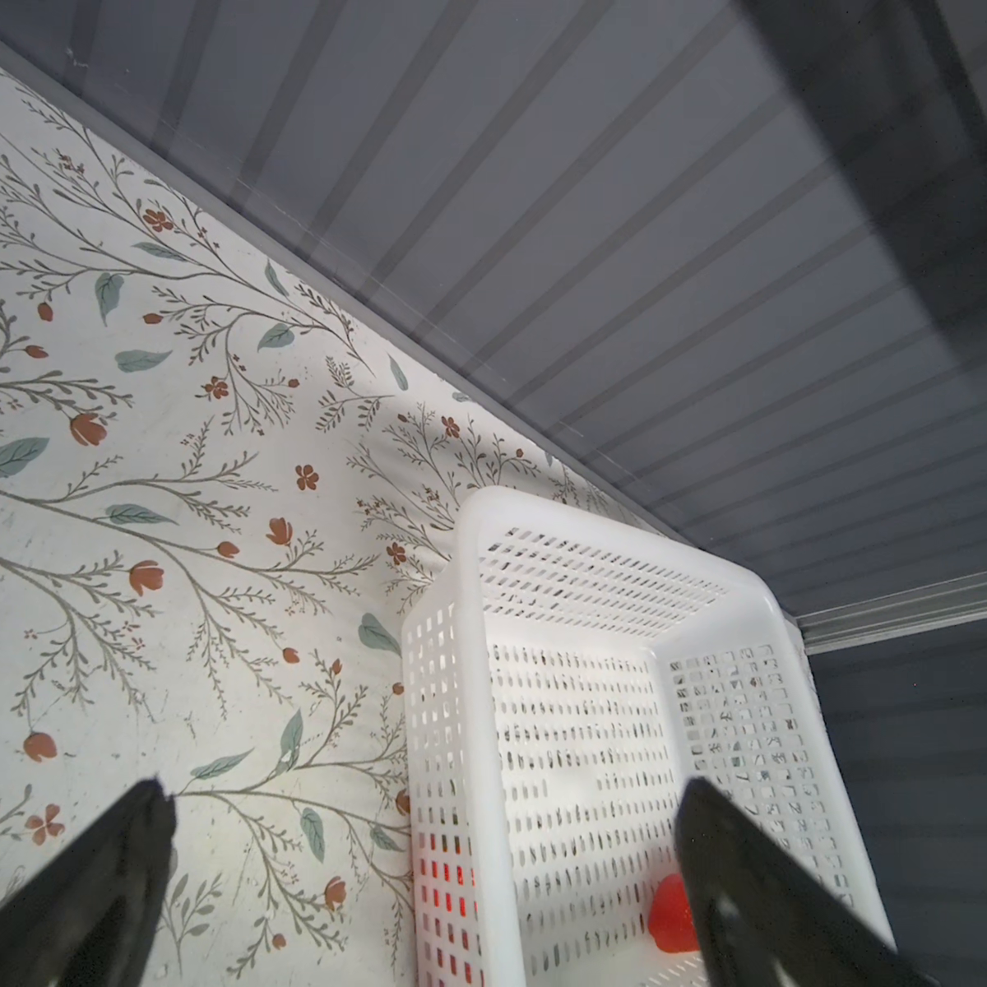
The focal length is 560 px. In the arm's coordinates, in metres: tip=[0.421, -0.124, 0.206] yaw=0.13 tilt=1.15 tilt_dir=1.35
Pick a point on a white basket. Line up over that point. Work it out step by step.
White basket: pixel (604, 669)
Spot straight below the gripper: (136, 844)
Error right in the picture ≈ 0.323 m
Error up in the picture ≈ 0.117 m
Picture right, in the arm's axes = (cos(yaw), sin(yaw)) = (cos(0.13), sin(0.13)) = (0.992, 0.130)
Picture up, in the arm's axes = (-sin(yaw), cos(yaw)) = (-0.130, 0.992)
Move = error right × picture right + error up × picture up = 0.323 × (0.992, 0.130) + 0.117 × (-0.130, 0.992) = (0.305, 0.158) m
Target = tip + move = (0.421, -0.124) + (0.305, 0.158) = (0.726, 0.034) m
Length of the move = √(0.305² + 0.158²) = 0.343 m
Lined up already (within 0.02 m)? 0.343 ≥ 0.02, so no
